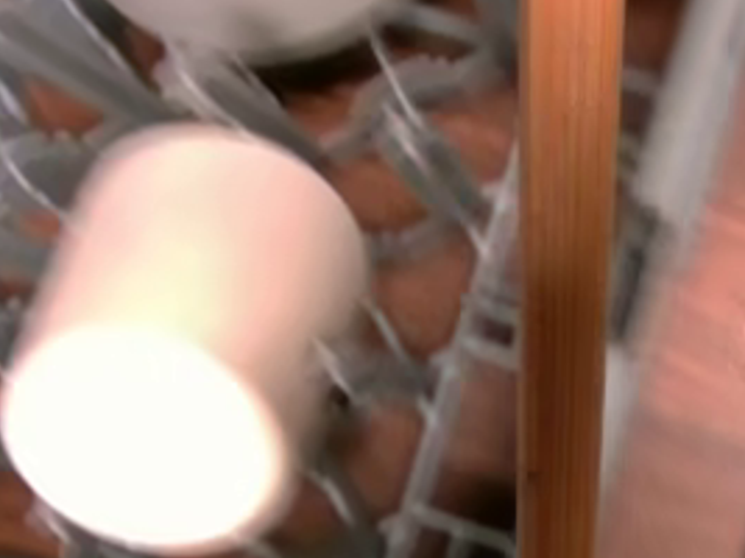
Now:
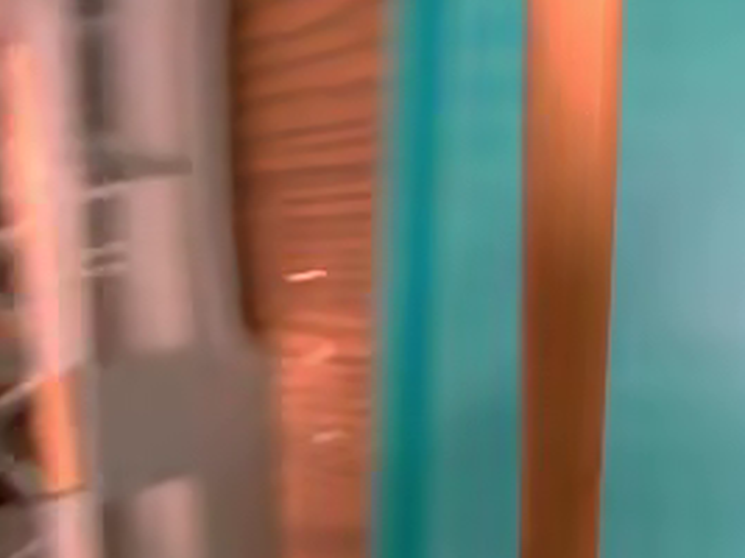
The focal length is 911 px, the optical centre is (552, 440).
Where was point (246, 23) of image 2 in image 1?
out of view
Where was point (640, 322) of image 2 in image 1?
out of view
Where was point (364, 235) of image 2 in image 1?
out of view
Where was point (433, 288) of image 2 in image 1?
out of view
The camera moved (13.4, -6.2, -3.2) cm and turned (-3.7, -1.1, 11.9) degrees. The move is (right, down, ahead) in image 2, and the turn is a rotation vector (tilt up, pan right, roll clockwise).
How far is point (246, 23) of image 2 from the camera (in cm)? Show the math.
Match in image 1: out of view, so can't triangulate
Depth ~ 29.9 cm
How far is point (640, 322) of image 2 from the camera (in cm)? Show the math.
Match in image 1: out of view, so can't triangulate
Depth ~ 29.8 cm
